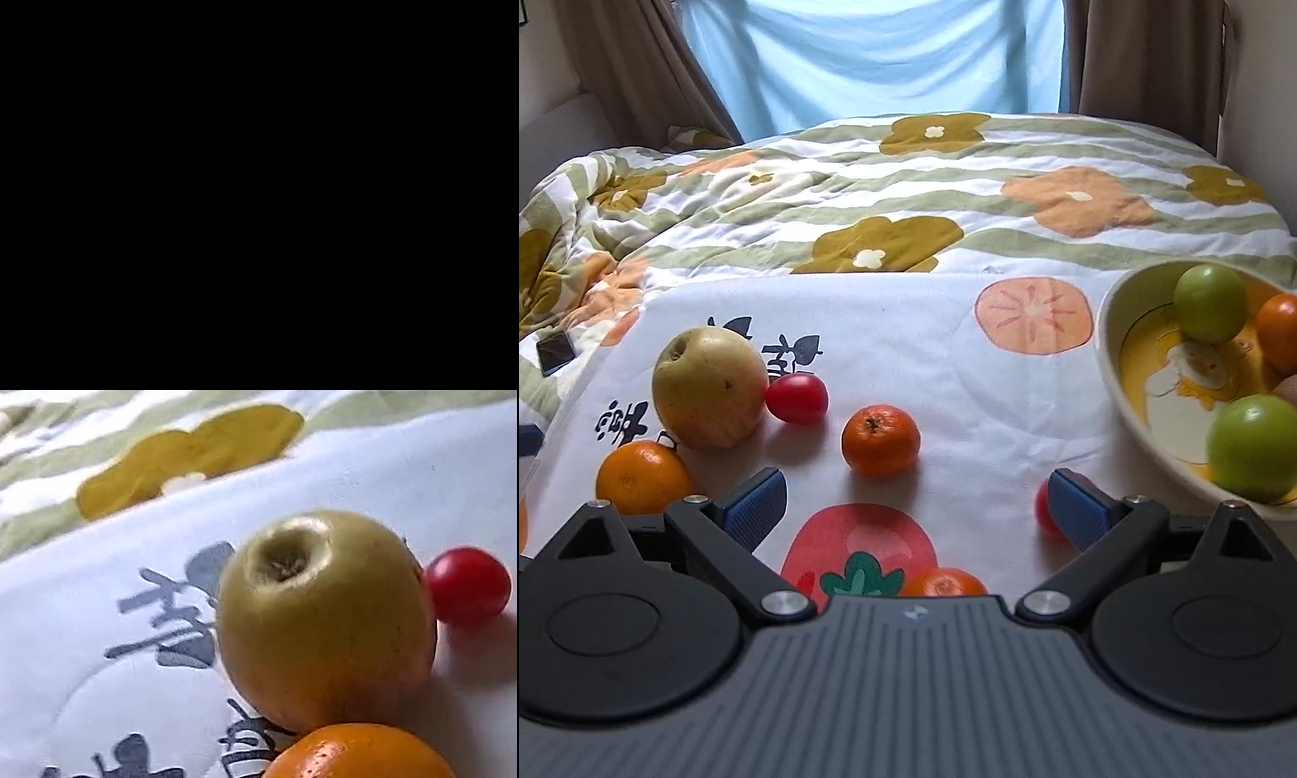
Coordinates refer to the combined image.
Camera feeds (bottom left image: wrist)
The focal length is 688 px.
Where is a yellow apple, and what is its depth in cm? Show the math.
Pixel: (327, 632)
Edges: (216, 637), (433, 601)
Apparent size = sqrt((433 - 216)^2 + (637 - 601)^2) = 220 px
Physical size: about 6.8 cm
Depth = focal length * physical size / apparent size = 688 * 6.8 / 220 = 21.3 cm
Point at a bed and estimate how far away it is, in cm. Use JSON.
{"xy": [422, 496], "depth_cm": 31.0}
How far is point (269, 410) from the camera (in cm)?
73.4
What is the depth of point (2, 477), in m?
0.766
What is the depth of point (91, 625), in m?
0.284
